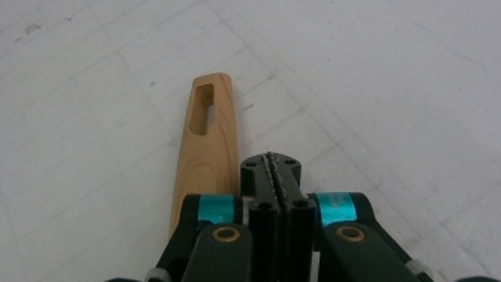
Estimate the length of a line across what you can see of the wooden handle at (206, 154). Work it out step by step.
True span ≈ 1.8 cm
Opposite edges: (180, 152), (237, 158)
Apparent span = sqrt((237 - 180)^2 + (158 - 152)^2) = 57 px
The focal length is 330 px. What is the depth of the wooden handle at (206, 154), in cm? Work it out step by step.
Depth = focal length * true span / apparent span = 330 * 1.8 / 57 = 10.4 cm
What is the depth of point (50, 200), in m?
0.128
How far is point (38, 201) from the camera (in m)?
0.128
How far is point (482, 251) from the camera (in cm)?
9.6
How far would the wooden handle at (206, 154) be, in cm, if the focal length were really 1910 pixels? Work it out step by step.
Depth = focal length * true span / apparent span = 1910 * 1.8 / 57 = 60.3 cm
